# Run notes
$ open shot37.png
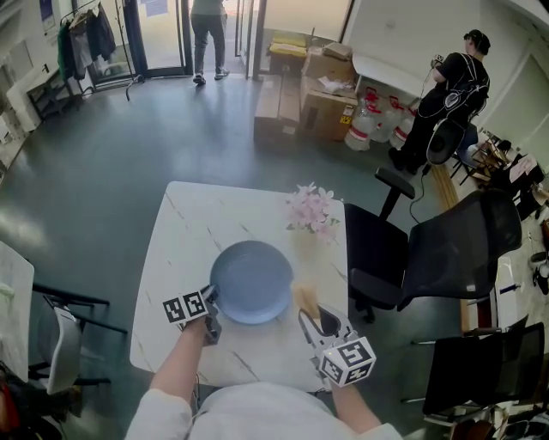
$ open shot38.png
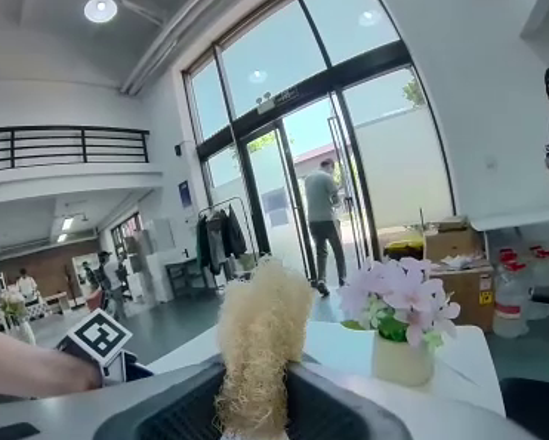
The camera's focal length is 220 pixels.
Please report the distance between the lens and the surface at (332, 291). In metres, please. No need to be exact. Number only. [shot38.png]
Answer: 2.8
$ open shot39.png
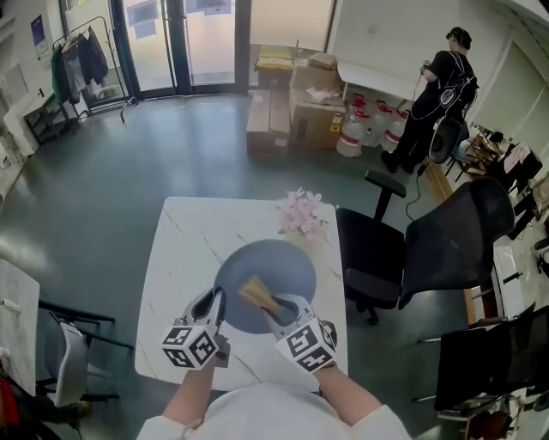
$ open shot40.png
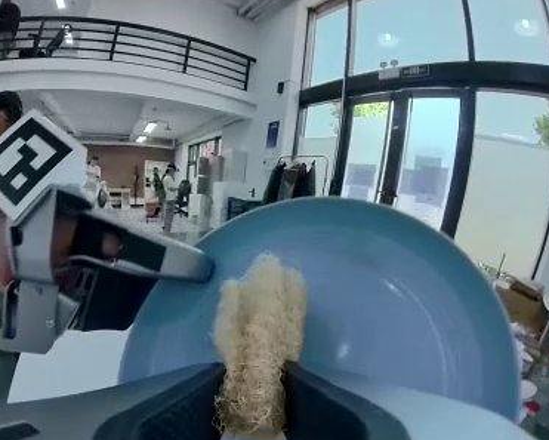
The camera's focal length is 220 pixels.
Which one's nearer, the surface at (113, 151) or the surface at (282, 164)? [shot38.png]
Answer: surface at (282, 164)
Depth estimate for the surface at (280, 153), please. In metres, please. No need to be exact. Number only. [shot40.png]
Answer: 3.7
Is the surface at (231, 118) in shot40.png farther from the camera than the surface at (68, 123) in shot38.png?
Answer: yes
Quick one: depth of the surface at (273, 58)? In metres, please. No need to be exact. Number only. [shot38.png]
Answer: 3.0
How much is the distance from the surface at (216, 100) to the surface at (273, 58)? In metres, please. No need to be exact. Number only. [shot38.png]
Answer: 1.2
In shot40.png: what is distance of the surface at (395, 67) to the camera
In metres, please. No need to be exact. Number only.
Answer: 2.4
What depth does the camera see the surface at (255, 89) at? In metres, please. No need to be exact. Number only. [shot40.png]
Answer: 4.2
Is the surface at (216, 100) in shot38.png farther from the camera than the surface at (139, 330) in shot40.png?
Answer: yes
